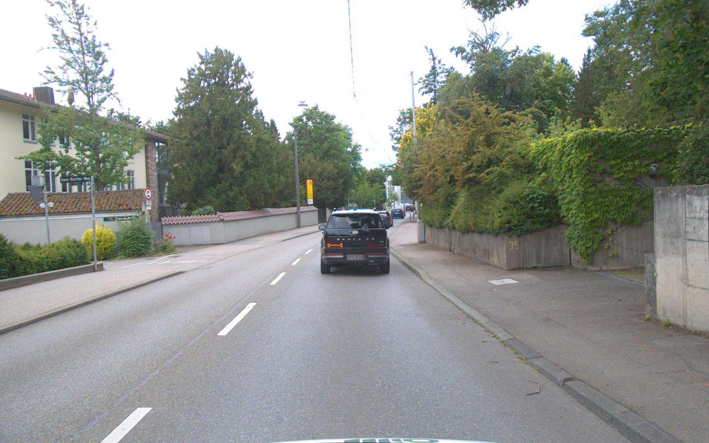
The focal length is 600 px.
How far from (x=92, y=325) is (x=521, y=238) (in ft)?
31.2

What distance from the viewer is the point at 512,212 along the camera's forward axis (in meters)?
14.5

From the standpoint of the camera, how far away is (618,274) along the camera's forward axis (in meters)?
12.2

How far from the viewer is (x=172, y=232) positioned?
1400 inches

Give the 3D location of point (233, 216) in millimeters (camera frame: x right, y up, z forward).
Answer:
(-8291, 116, 39040)

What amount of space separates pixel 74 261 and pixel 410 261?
10733 mm

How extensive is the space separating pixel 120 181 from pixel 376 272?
28.4m

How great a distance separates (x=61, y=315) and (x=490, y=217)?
10071mm

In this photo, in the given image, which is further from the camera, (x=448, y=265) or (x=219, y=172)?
(x=219, y=172)

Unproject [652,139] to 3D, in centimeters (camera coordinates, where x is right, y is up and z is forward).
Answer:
(629, 161, 1284)

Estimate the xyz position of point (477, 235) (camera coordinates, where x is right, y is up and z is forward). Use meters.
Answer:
(3.45, -0.48, 17.54)

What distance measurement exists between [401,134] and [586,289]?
60935 mm

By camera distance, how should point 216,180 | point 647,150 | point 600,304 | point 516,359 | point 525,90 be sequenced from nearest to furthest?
point 516,359 → point 600,304 → point 647,150 → point 216,180 → point 525,90

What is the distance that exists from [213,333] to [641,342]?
5216 millimetres

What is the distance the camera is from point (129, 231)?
2796 cm

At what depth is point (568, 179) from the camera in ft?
45.2

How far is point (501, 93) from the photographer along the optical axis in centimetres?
6273

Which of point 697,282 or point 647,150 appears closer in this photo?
point 697,282

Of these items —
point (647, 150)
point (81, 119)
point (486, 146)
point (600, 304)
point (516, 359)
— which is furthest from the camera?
point (81, 119)

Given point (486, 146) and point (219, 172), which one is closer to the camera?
point (486, 146)

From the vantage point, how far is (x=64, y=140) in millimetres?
39736

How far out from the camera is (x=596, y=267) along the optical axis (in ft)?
43.2

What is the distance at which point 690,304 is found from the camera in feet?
22.6
